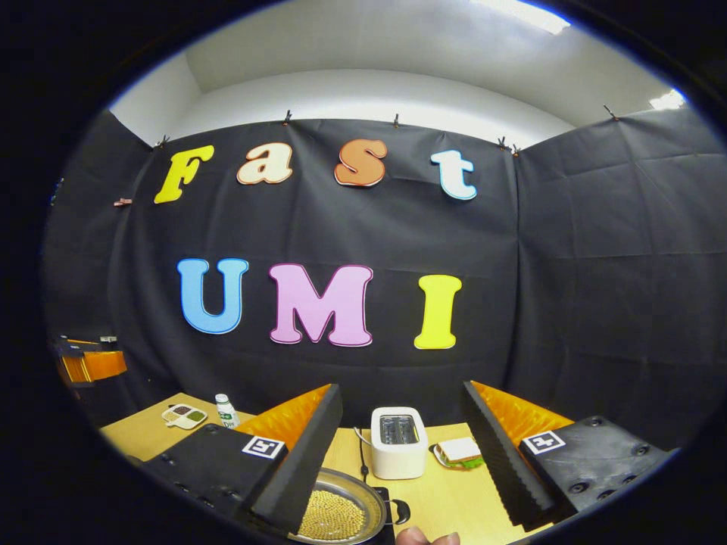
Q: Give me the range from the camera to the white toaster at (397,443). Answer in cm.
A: That's 39.4 cm.
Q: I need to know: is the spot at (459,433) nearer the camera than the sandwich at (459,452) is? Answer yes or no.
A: No.
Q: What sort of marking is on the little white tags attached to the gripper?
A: Black and white square patterns
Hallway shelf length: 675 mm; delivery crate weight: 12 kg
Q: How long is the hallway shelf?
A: The hallway shelf is 675 mm long.
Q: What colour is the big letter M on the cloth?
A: The letter M is pinkish purple.
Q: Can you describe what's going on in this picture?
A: A gripper with two dark jaws reaches over a light wooden table set with kitchen items and food. Behind the table hangs a black cloth decorated with big colourful letters, and fingertips show at the bottom edge.
